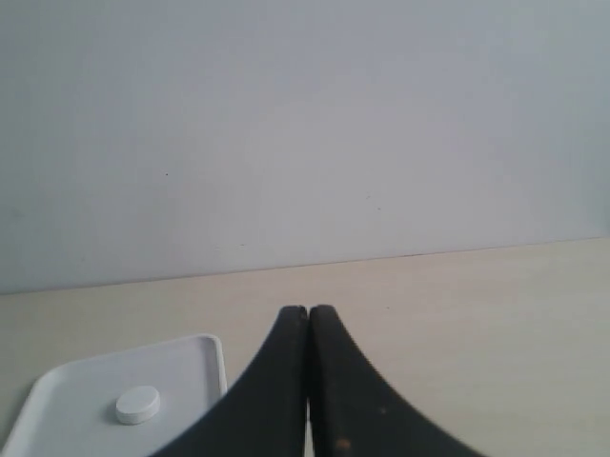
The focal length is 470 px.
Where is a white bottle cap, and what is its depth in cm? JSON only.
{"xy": [138, 404], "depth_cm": 44.6}
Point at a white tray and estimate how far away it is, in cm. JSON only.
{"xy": [67, 419], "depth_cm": 45.4}
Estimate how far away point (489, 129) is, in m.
0.665
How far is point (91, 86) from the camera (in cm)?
62.5
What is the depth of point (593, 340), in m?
0.505
